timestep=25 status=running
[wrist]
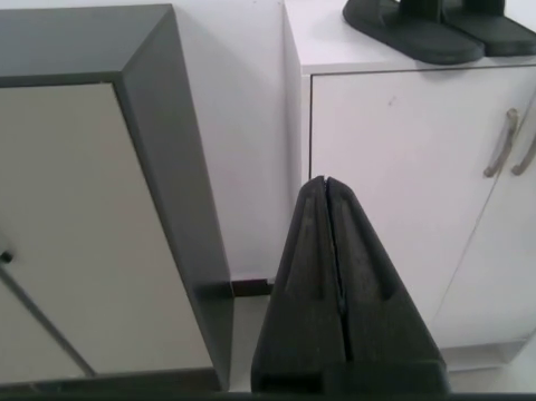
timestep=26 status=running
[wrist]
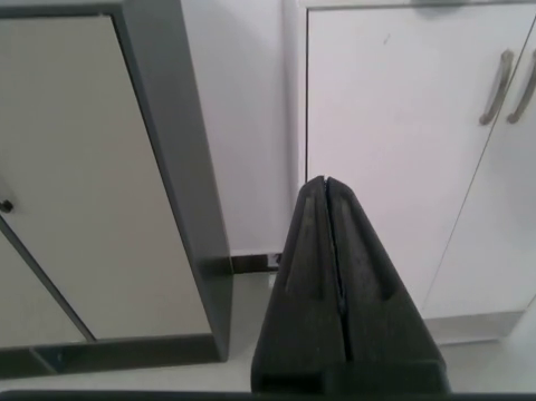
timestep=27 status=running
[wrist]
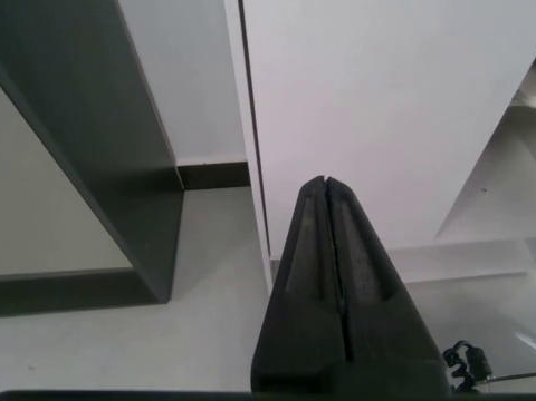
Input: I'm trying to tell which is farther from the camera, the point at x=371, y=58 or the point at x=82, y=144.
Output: The point at x=82, y=144.
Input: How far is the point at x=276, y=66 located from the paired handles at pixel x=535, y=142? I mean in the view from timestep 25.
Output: 40.0 centimetres.
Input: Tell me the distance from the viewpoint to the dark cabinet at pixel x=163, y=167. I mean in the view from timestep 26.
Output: 48.4 centimetres.
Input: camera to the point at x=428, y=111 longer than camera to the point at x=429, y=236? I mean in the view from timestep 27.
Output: Nope.
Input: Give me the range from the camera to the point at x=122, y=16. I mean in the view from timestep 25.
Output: 52.3 centimetres.
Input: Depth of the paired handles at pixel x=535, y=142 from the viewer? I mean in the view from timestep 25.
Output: 38.5 centimetres.
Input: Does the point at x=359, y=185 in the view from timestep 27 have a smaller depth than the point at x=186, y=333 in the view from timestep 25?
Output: Yep.
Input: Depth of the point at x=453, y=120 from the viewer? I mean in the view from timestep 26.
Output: 43.2 centimetres.
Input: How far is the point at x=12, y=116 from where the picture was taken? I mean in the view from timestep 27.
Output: 32.9 centimetres.
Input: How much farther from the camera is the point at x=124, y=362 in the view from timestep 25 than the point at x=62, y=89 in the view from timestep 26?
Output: 29.9 centimetres.
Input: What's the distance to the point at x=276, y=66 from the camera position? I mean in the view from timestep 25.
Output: 61.5 centimetres.
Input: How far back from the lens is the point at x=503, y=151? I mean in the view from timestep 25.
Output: 39.2 centimetres.
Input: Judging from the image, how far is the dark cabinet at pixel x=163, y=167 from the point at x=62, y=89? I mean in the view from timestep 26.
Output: 13.8 centimetres.
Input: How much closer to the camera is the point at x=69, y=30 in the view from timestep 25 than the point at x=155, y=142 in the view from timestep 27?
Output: 16.1 centimetres.
